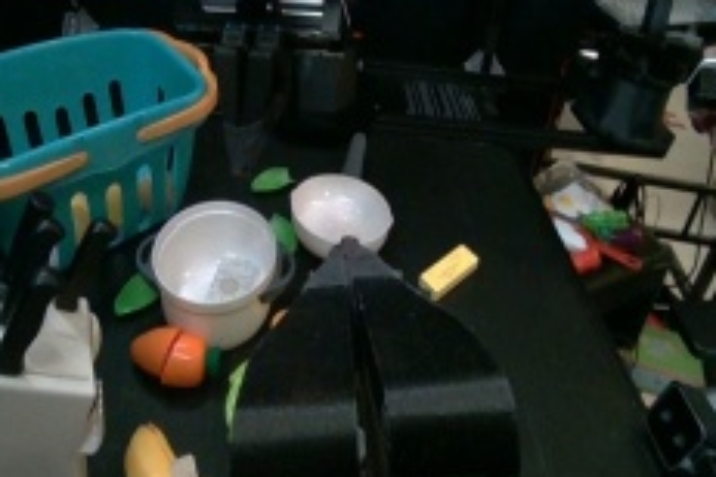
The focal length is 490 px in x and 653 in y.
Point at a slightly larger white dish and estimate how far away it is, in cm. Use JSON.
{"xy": [215, 264], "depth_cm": 48.1}
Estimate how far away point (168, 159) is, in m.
0.499
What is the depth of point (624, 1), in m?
1.084
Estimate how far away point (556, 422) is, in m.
0.427
